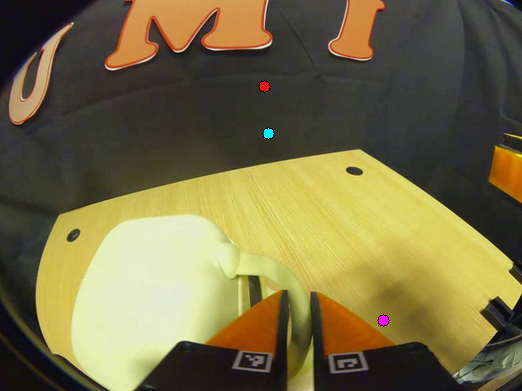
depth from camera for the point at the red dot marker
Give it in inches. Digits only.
19.1
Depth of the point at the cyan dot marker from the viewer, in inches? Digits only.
23.5
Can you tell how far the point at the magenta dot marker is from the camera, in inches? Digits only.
9.9
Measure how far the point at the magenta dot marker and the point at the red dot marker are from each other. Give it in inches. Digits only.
24.3
